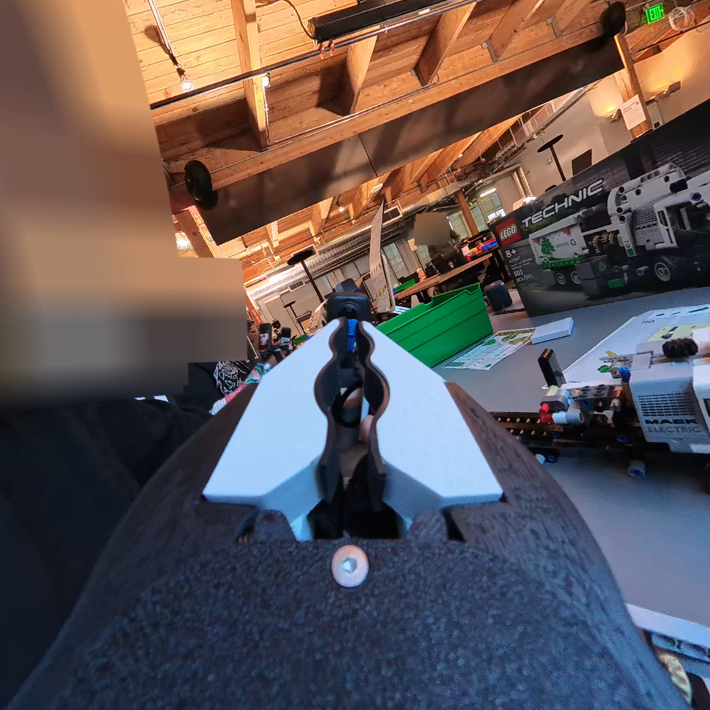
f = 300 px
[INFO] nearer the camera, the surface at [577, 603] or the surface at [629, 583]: the surface at [577, 603]
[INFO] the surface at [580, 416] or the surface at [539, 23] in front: the surface at [580, 416]
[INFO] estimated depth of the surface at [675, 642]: 11.0 centimetres
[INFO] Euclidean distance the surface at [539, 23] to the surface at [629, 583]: 683.7 centimetres
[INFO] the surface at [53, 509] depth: 22.0 centimetres
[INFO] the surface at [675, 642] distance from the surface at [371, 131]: 522.4 centimetres
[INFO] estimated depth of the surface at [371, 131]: 423.3 centimetres
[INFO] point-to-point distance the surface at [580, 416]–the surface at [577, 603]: 19.0 centimetres
